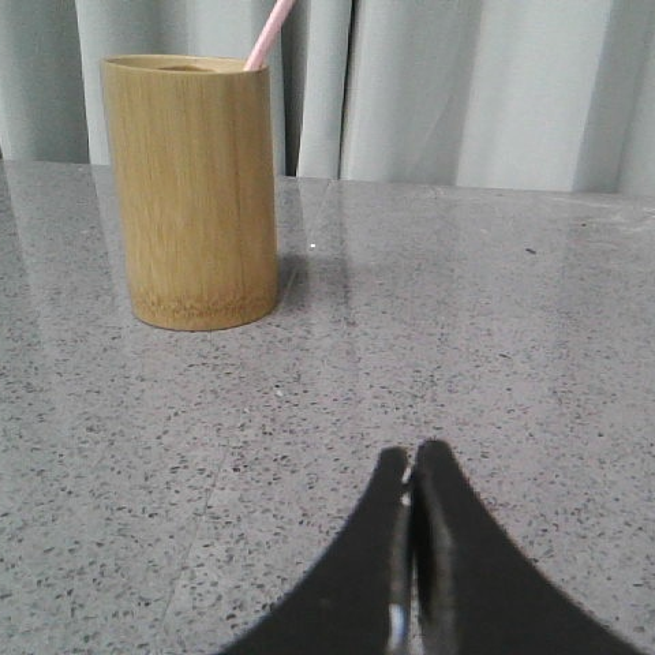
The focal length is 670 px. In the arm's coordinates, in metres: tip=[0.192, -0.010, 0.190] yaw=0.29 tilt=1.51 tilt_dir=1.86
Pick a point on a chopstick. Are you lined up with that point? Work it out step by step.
Chopstick: pixel (268, 33)
Going straight down, the gripper lands: below the picture
Offset right in the picture ~ -0.078 m
Offset up in the picture ~ 0.271 m
Picture right, in the arm's axes = (cos(yaw), sin(yaw)) = (cos(0.29), sin(0.29)) = (0.958, 0.286)
Picture up, in the arm's axes = (-sin(yaw), cos(yaw)) = (-0.286, 0.958)
Move = offset right * picture right + offset up * picture up = -0.078 * (0.958, 0.286) + 0.271 * (-0.286, 0.958) = (-0.152, 0.237) m
New position = tip + move = (0.192, -0.010) + (-0.152, 0.237) = (0.040, 0.227) m
Distance to move = sqrt((-0.152)**2 + 0.237**2) = 0.282 m
Lined up (within 0.02 m)? 0.282 >= 0.02, so no
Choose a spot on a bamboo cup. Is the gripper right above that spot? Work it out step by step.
Bamboo cup: pixel (191, 188)
Going straight down, the gripper lands: below the picture
Offset right in the picture ~ -0.107 m
Offset up in the picture ~ 0.215 m
Picture right, in the arm's axes = (cos(yaw), sin(yaw)) = (cos(0.29), sin(0.29)) = (0.958, 0.286)
Picture up, in the arm's axes = (-sin(yaw), cos(yaw)) = (-0.286, 0.958)
Move = offset right * picture right + offset up * picture up = -0.107 * (0.958, 0.286) + 0.215 * (-0.286, 0.958) = (-0.164, 0.175) m
New position = tip + move = (0.192, -0.010) + (-0.164, 0.175) = (0.028, 0.165) m
Distance to move = sqrt((-0.164)**2 + 0.175**2) = 0.240 m
Lined up (within 0.02 m)? 0.240 >= 0.02, so no
